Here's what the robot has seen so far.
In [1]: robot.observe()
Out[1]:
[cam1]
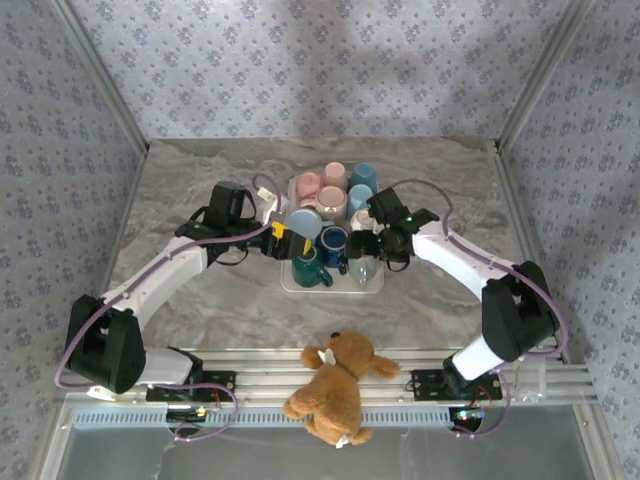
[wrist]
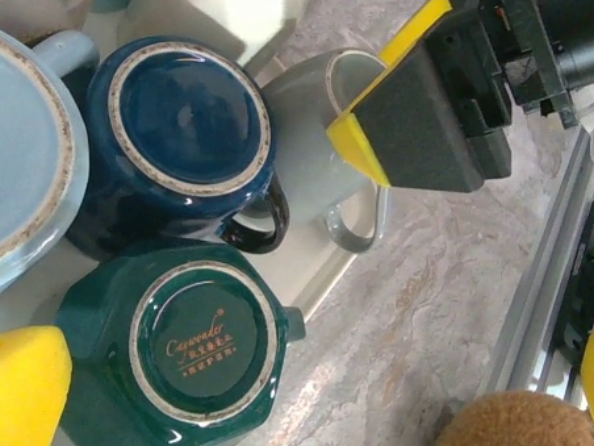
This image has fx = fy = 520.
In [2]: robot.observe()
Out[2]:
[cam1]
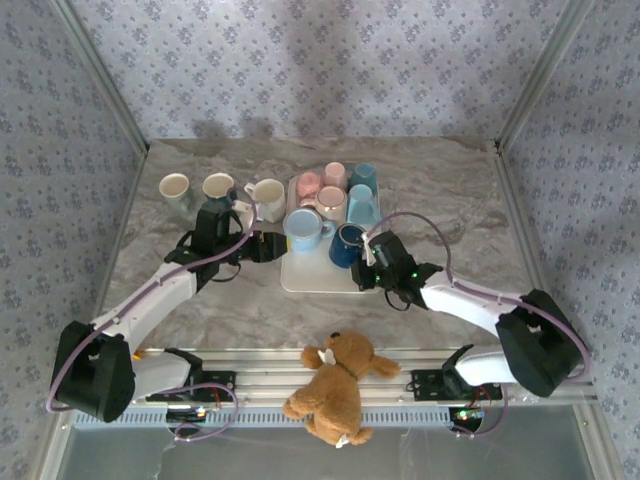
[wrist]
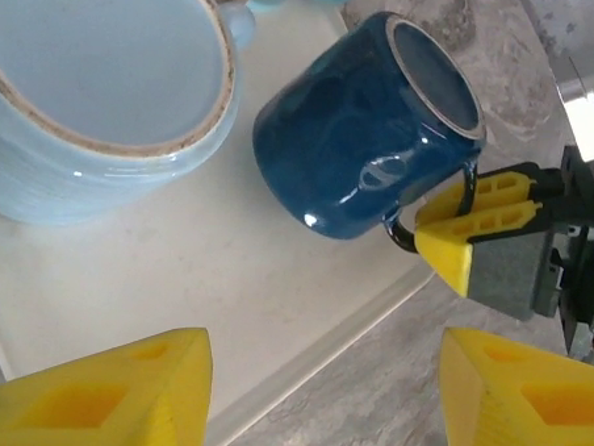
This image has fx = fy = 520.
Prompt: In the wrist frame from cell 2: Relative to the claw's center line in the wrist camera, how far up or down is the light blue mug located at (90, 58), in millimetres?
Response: 30 millimeters up

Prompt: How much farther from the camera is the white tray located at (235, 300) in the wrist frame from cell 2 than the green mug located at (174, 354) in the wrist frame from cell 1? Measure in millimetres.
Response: 117 millimeters

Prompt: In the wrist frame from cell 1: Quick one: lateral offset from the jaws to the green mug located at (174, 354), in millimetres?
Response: 43 millimeters to the left

